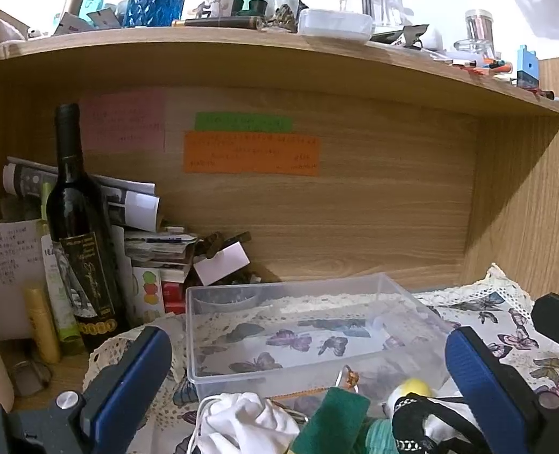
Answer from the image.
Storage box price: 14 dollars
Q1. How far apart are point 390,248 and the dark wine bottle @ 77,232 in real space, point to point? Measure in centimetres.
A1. 48.7 centimeters

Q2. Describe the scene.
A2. A clear plastic container sits on a butterfly-patterned cloth with lace trim, with a dark bottle and piles of papers to its left. Several cloth-like items lie in front of it, and a curved wooden shelf full of odds and ends runs overhead. Dark blue gripper pads show at both sides.

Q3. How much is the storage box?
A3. The storage box costs 14 dollars.

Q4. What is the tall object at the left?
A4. It is a dark glass bottle with a label, like a wine bottle.

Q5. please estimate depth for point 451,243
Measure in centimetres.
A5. 58.6 centimeters

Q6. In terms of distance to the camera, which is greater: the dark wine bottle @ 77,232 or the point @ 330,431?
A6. the dark wine bottle

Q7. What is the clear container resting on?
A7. It is resting on a white cloth with a butterfly pattern.

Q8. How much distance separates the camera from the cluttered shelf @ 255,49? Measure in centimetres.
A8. 27.0 centimeters

